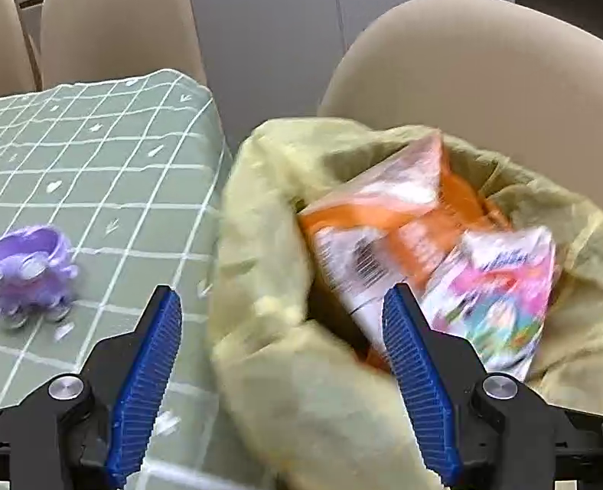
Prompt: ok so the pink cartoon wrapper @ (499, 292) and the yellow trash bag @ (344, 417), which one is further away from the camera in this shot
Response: The pink cartoon wrapper.

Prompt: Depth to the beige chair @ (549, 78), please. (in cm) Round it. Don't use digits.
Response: Twenty-seven centimetres.

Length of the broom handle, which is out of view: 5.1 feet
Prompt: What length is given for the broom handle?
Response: The broom handle is given as 5.1 feet long.

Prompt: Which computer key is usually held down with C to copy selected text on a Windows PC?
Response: The Ctrl key

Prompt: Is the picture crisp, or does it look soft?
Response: It looks somewhat soft and blurry, so fine print on the packaging is hard to read.

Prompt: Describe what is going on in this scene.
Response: A gripper with two fingers is held in front of a table with a checked cover and an open bin lined with a bag. Some crumpled packaging lies in the bin, and a small toy sits on the table. Chairs stand in the background.

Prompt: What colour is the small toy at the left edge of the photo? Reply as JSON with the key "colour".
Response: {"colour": "purple"}

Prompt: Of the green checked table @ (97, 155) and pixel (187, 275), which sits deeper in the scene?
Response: The green checked table @ (97, 155).

